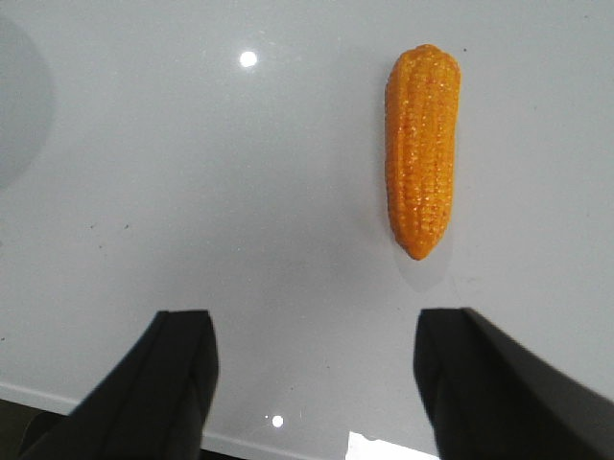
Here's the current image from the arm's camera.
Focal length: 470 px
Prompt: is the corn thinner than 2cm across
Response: no

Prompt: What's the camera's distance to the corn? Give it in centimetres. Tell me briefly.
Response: The z-distance from the camera to the corn is 29.4cm.

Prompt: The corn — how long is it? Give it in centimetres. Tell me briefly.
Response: Taking its longest dimension, the corn measures about 13.5cm.

